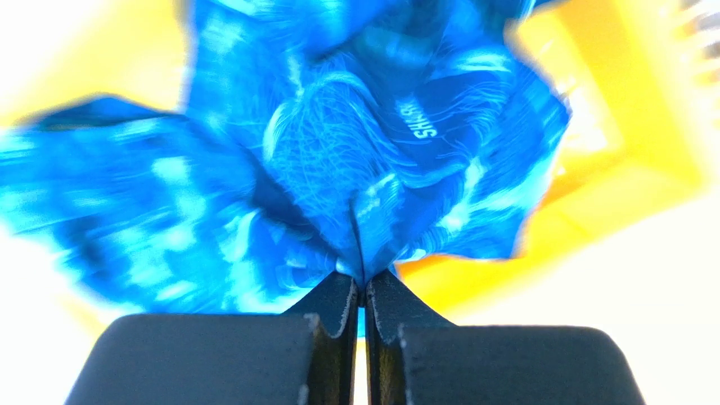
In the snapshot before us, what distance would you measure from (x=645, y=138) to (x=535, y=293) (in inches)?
4.61

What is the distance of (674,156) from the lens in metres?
0.17

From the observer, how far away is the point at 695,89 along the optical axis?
0.15 m

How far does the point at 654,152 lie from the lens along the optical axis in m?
0.18

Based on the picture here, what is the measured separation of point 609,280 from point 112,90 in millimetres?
326

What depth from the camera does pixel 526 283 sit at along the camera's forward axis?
0.596 ft

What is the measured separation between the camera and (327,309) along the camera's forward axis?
0.08 metres

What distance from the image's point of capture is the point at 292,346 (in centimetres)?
3.3

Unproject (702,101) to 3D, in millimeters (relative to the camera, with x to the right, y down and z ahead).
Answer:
(140, -43, 150)

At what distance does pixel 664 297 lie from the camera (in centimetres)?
23.3

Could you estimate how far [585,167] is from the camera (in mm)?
199

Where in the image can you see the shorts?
[338, 152]

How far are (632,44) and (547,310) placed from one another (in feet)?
0.55

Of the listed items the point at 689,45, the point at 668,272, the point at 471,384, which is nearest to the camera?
the point at 471,384

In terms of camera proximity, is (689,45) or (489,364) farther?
(689,45)

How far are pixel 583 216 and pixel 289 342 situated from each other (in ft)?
0.63

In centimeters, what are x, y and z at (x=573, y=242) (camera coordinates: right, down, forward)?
(10.2, 1.8, 17.8)

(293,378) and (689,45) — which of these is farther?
(689,45)
